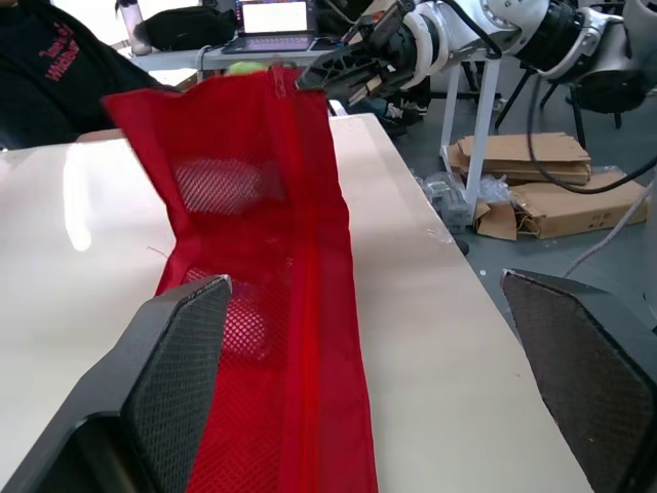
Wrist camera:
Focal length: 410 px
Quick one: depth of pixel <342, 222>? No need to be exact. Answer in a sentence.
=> Measured from the camera, pixel <342, 222> is 37 cm away.
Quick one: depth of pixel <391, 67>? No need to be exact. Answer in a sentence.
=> Measured from the camera, pixel <391, 67> is 33 cm away.
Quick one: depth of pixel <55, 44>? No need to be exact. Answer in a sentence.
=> Measured from the camera, pixel <55, 44> is 92 cm away.
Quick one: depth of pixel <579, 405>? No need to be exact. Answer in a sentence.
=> Measured from the camera, pixel <579, 405> is 7 cm away.
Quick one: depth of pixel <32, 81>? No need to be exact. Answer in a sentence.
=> Measured from the camera, pixel <32, 81> is 86 cm away.
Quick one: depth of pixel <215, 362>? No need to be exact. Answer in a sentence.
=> Measured from the camera, pixel <215, 362> is 9 cm away.
